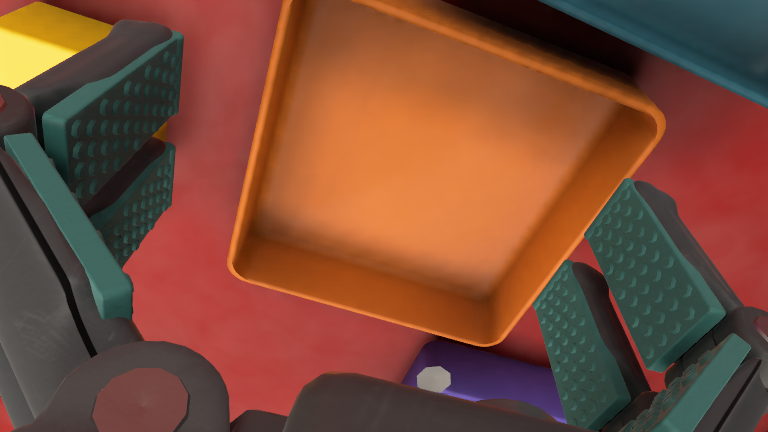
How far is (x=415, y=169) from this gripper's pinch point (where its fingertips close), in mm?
82

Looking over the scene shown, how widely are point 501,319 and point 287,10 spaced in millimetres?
163

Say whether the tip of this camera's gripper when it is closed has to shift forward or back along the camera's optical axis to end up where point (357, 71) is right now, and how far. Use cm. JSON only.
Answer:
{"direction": "forward", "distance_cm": 5.5}

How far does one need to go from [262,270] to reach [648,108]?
6.43 inches

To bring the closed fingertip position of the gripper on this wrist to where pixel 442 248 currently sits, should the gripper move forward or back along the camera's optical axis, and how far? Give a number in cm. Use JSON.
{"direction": "forward", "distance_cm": 10.6}

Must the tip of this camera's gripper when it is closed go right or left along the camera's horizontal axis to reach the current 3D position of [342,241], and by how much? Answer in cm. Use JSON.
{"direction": "left", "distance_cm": 2.1}

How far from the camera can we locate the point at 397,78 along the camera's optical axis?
0.630 ft

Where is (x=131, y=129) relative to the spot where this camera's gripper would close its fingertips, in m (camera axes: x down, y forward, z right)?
(-0.010, -0.036, -0.051)

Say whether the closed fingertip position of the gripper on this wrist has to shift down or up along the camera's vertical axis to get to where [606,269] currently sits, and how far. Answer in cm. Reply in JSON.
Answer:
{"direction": "down", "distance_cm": 2.0}

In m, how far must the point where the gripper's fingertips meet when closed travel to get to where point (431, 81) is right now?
0.074

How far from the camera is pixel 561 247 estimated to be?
20.2cm

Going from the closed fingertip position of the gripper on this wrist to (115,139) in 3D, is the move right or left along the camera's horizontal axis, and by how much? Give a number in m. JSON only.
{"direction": "left", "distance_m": 0.052}

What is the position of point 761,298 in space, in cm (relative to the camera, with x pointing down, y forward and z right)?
(4.2, 25.5, 19.2)

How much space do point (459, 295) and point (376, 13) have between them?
0.142 metres

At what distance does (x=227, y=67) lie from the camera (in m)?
0.196

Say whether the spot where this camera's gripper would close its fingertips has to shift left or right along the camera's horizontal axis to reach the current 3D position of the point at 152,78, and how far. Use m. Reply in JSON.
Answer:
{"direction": "left", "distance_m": 0.049}

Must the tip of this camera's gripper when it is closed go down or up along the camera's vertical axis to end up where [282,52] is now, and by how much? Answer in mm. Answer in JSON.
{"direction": "up", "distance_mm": 45}

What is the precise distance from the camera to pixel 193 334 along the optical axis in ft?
0.970

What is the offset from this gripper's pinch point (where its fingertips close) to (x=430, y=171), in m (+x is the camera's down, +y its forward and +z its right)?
(-0.012, 0.080, 0.019)

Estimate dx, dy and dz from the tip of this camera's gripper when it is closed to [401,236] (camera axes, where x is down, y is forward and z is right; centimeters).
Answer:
(1.7, 10.3, 0.7)
